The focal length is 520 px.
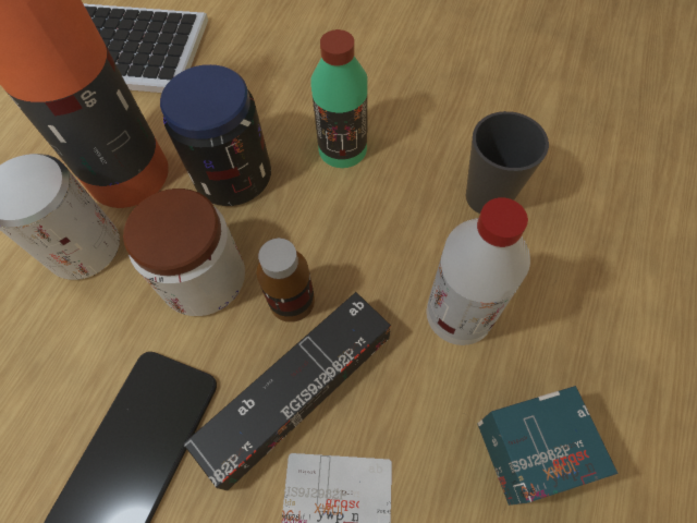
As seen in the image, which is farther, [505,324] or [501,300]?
[505,324]

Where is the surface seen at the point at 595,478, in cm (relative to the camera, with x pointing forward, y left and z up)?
(37.0, -17.6, -15.5)

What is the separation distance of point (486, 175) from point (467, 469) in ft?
0.832

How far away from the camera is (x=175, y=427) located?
17.31 inches

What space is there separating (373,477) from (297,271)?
17.9 centimetres

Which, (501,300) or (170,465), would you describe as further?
(170,465)

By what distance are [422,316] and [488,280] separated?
5.31 inches

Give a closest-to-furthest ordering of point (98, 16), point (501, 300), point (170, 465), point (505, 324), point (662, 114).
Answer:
point (501, 300) → point (170, 465) → point (505, 324) → point (662, 114) → point (98, 16)

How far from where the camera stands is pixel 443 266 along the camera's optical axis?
1.274ft

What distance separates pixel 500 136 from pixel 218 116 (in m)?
0.264

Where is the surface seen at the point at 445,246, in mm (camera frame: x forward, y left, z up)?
(384, -72, 11)

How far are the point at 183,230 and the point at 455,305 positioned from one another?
0.225m

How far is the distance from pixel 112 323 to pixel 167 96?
0.216 metres

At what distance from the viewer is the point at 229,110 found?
1.472ft

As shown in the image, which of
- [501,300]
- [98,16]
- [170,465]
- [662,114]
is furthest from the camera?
[98,16]

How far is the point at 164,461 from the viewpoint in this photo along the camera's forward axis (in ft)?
1.403

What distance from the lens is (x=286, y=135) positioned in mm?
589

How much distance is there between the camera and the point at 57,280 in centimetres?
51.4

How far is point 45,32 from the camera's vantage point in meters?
0.369

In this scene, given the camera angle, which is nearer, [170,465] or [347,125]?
[170,465]

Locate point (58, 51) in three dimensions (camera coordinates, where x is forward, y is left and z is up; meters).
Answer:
(0.384, 0.215, 0.155)

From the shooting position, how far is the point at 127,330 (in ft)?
1.603

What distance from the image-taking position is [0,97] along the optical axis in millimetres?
626
